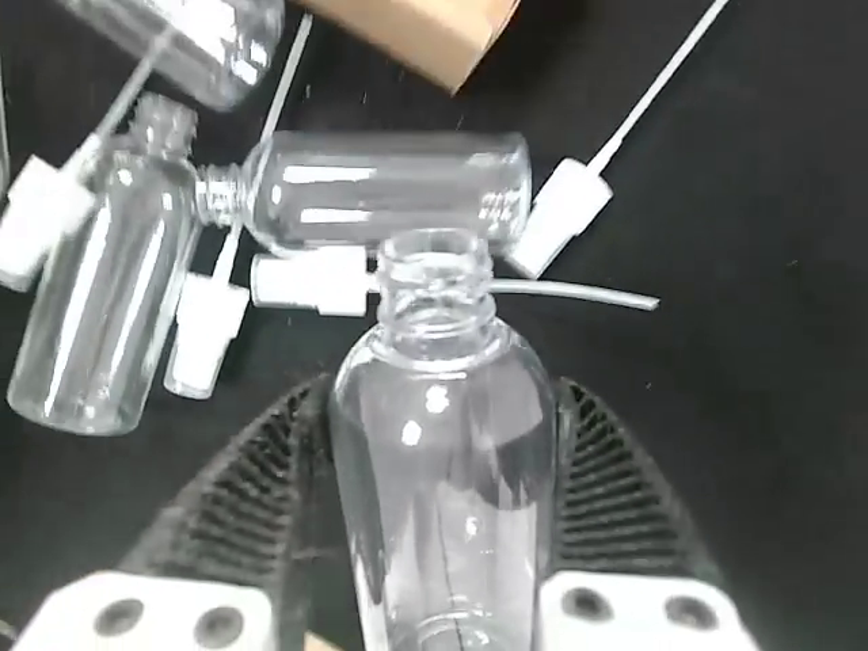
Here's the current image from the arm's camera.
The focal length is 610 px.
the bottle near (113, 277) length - 11.6 centimetres
